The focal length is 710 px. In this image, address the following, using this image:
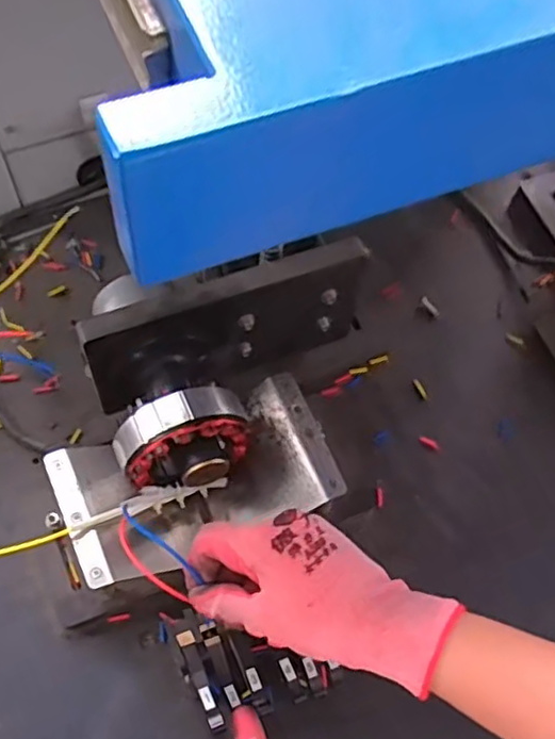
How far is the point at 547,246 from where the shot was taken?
0.659 metres

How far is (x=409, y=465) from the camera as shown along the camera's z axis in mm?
549

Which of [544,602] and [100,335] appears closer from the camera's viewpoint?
[100,335]

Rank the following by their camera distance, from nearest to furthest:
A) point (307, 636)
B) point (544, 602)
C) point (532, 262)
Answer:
point (307, 636) < point (544, 602) < point (532, 262)

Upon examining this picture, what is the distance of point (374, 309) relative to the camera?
0.623 meters

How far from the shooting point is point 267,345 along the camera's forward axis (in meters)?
0.518

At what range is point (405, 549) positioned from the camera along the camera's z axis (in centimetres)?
51.5

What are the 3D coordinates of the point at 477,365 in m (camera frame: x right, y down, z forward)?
(0.162, 0.002, 0.599)

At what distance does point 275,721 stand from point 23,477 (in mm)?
257

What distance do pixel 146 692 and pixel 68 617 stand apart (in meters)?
0.075

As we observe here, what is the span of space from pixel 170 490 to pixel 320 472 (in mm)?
101

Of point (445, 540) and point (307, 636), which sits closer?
point (307, 636)

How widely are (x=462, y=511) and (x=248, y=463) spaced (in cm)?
17.2

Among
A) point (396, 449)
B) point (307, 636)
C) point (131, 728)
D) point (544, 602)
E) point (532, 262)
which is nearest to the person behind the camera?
point (307, 636)

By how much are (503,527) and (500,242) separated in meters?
0.264

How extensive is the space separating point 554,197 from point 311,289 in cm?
29.7

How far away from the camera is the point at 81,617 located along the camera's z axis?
1.498 ft

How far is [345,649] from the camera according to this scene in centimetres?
33.2

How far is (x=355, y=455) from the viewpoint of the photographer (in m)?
0.546

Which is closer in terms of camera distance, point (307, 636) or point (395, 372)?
point (307, 636)

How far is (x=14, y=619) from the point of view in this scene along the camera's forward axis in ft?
1.525

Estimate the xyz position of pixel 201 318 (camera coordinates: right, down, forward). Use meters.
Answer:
(-0.049, -0.028, 0.469)

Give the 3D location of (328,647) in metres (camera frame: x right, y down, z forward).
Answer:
(0.026, 0.140, 0.336)
